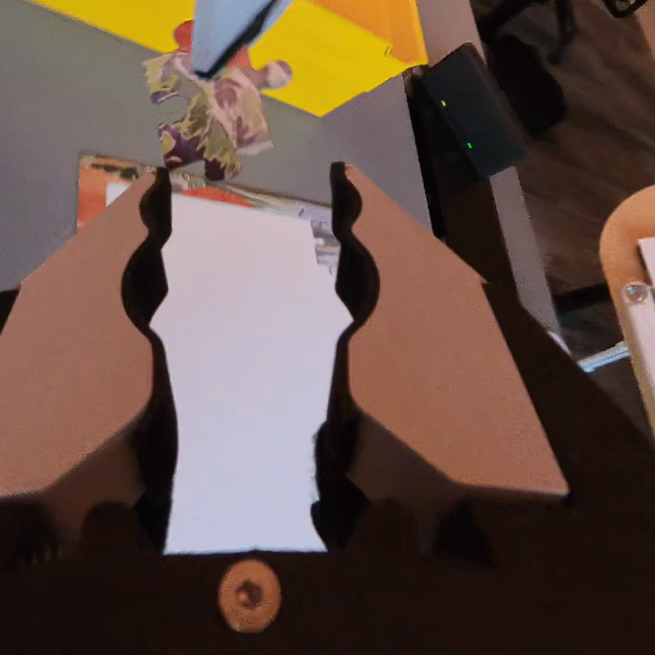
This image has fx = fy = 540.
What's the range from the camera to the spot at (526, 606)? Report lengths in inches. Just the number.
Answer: 2.3
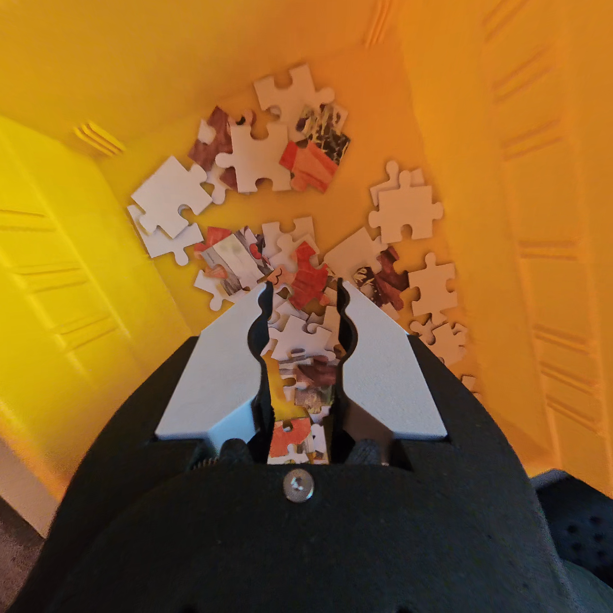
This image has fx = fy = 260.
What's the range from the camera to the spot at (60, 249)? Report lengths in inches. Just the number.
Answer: 4.1
